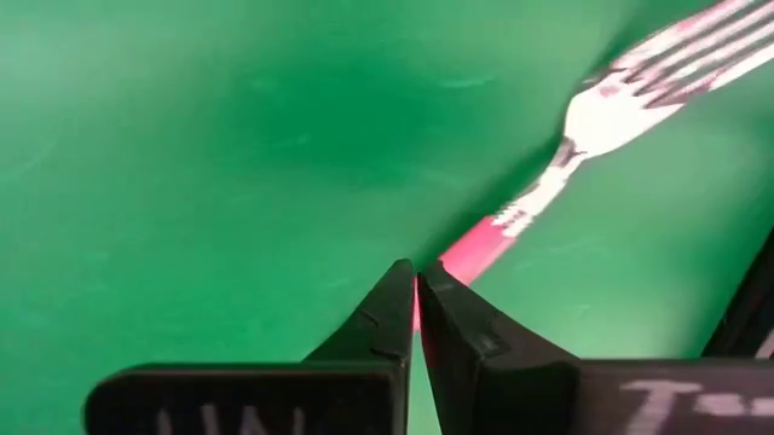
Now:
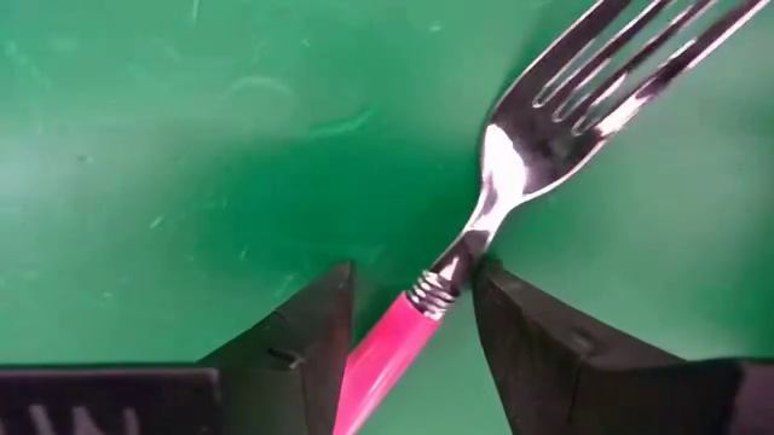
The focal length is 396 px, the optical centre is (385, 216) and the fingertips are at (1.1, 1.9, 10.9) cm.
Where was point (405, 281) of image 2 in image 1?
[488, 209]
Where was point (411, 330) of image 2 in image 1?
[491, 243]
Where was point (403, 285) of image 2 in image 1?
[486, 212]
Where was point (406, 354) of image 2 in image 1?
[487, 260]
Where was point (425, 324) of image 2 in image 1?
[502, 240]
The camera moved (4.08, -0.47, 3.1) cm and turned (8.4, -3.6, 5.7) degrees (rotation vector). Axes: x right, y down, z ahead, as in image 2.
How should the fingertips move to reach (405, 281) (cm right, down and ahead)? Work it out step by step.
Match in image 1: (488, 209)
Lens distortion: small
With the camera's turn undone = (488, 209) rotated by (-8.4, 3.6, -5.7) degrees = (517, 256)
Parallax in x = 517 - 405 = 112 px
Pixels from centre = 517 - 385 = 132 px
Depth = (focal length * move right - pixels from centre * move ahead) / parallax = (396 * 4.08 - 132 * 3.1) / 112 = (1615.68 - 409.2) / 112 = 1206.48 / 112 = 10.8 cm
Right of the camera = (x - centre x) * depth / focal length = (405 - 385) * 10.8 / 396 = 0.5 cm
Down from the camera = (y - centre y) * depth / focal length = (281 - 216) * 10.8 / 396 = 1.8 cm
From the fingertips = (right, down, depth) - fingertips = (0.5, 1.8, 10.8) - (1.1, 1.9, 10.9) = (-0.6, -0.1, -0.1) cm
Is that point where the fingertips would close? yes
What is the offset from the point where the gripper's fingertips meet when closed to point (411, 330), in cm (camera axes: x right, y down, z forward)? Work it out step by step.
Match in image 1: (491, 243)
Lens distortion: small
With the camera's turn undone = (491, 243) rotated by (-8.4, 3.6, -5.7) degrees = (526, 291)
Parallax in x = 526 - 411 = 115 px
Pixels from centre = 526 - 385 = 141 px
Depth = (focal length * move right - pixels from centre * move ahead) / parallax = (396 * 4.08 - 141 * 3.1) / 115 = (1615.68 - 437.1) / 115 = 1178.58 / 115 = 10.2 cm
Right of the camera = (x - centre x) * depth / focal length = (411 - 385) * 10.2 / 396 = 0.7 cm
Down from the camera = (y - centre y) * depth / focal length = (330 - 216) * 10.2 / 396 = 2.9 cm
From the fingertips = (right, down, depth) - fingertips = (0.7, 2.9, 10.2) - (1.1, 1.9, 10.9) = (-0.4, 1.0, -0.7) cm
Is that point where the fingertips would close? yes
